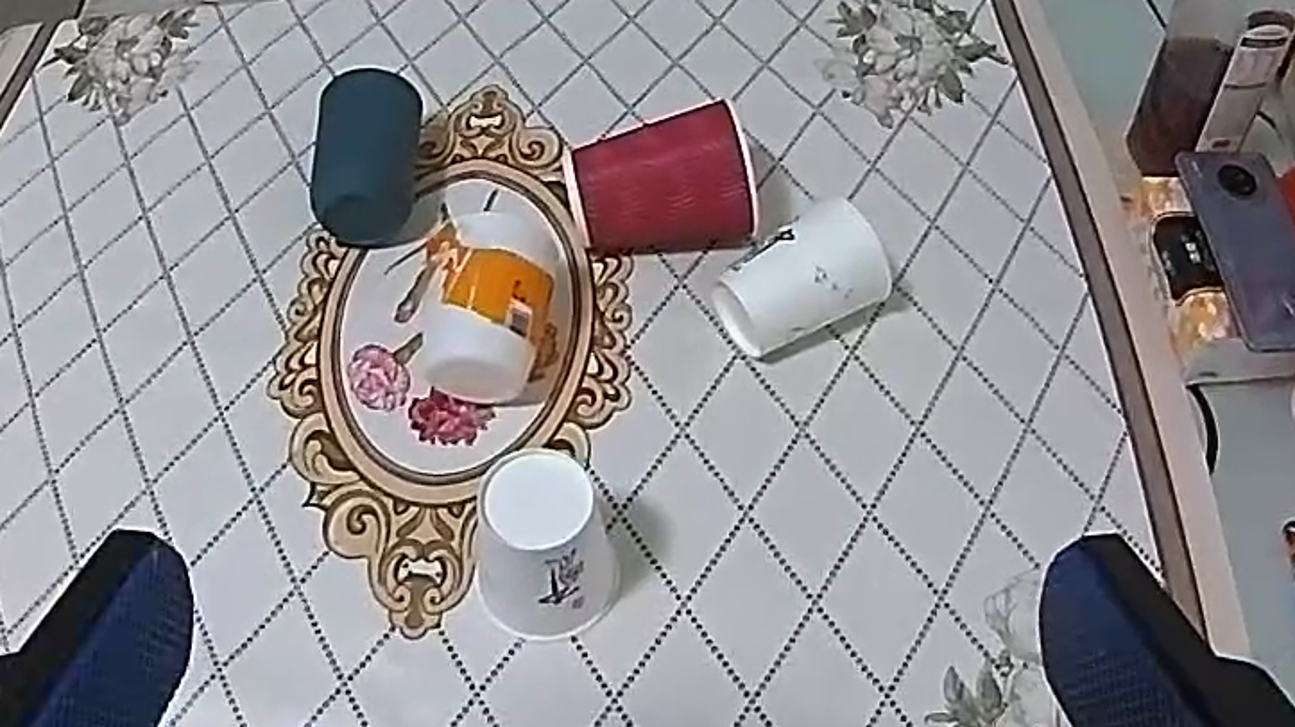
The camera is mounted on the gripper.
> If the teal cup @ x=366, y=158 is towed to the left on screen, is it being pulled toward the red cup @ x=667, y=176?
No.
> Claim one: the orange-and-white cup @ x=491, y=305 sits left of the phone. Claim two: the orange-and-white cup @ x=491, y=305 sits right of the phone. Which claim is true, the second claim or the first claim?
The first claim.
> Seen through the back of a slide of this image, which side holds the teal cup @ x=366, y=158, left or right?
Right.
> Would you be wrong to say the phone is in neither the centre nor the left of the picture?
No.
